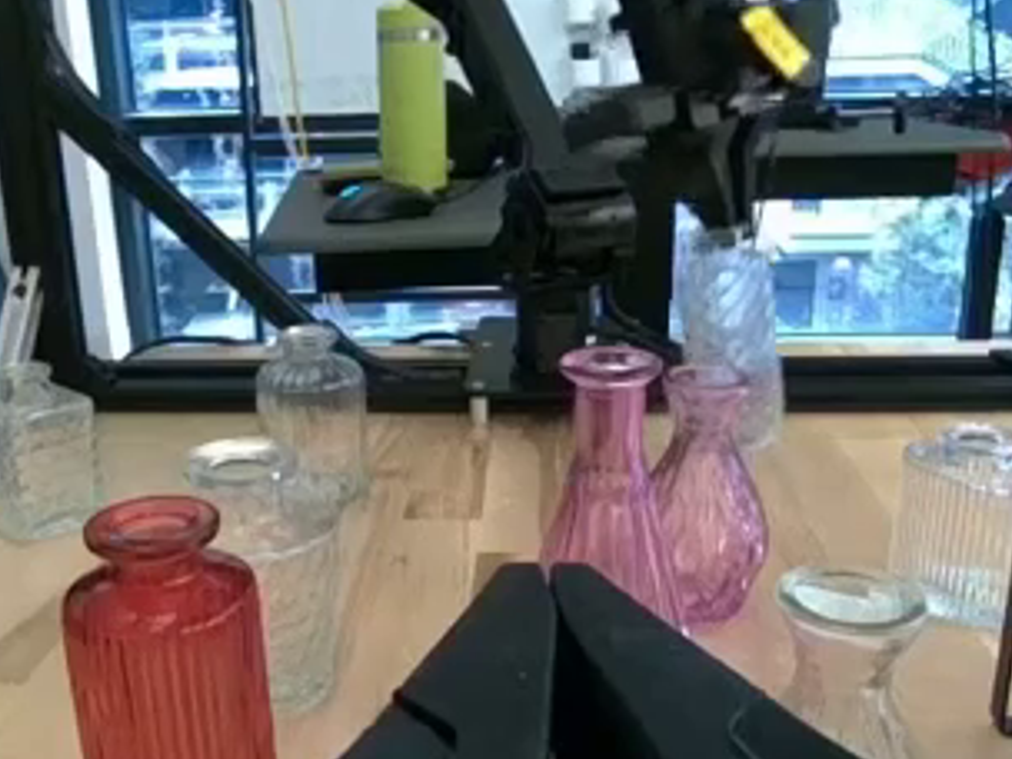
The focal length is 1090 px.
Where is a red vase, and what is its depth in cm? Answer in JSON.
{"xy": [158, 617], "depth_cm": 27.3}
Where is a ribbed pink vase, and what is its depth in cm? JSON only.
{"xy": [714, 520], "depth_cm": 46.9}
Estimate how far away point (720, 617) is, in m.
0.482
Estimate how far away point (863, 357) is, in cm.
80.5
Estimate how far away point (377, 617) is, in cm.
49.6
